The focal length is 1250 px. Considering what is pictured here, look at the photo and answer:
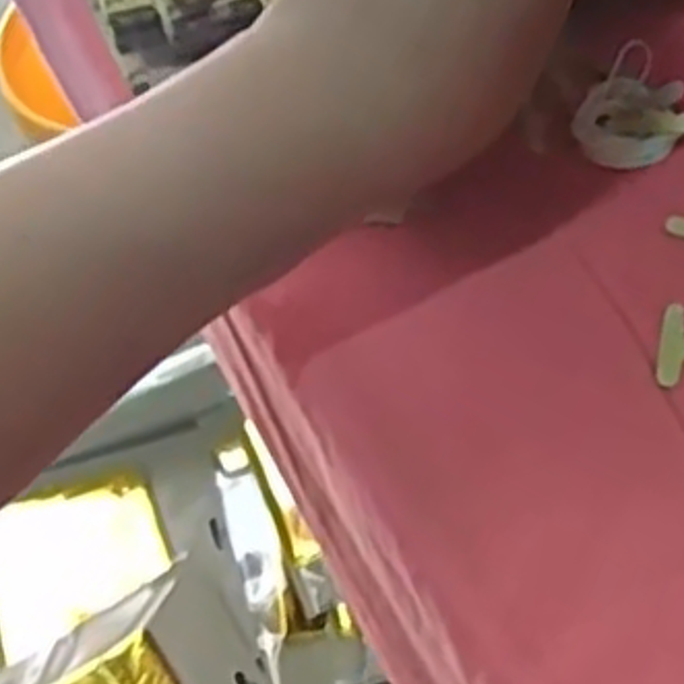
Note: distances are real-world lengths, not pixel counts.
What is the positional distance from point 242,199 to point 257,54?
0.114 feet

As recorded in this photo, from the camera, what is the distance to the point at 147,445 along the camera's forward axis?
3.018ft

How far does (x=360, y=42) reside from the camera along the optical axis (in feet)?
0.966

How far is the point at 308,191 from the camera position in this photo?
304 millimetres

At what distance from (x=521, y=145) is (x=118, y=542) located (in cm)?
57.8

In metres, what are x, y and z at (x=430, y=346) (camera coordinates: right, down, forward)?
(0.024, 0.001, 0.338)

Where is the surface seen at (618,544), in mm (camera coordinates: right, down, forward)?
(69, 50, 308)

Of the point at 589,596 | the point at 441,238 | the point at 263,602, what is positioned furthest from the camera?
the point at 263,602

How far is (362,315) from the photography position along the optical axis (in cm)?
35.0

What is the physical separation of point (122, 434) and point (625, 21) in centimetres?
59.9

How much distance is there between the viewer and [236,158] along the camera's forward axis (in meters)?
0.300

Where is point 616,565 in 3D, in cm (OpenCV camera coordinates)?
(6.7, 5.5, 30.5)

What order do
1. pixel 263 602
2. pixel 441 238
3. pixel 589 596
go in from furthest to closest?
pixel 263 602
pixel 441 238
pixel 589 596

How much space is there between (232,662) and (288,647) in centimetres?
3.5

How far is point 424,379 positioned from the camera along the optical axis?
0.332m

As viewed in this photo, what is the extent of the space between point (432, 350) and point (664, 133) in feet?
0.345

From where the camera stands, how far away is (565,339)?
1.118 feet

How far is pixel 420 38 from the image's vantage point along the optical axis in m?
0.295

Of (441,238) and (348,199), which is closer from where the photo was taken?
(348,199)

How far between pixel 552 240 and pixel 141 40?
0.134 meters

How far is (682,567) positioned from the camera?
304 mm

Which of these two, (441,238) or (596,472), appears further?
(441,238)

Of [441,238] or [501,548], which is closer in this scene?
[501,548]
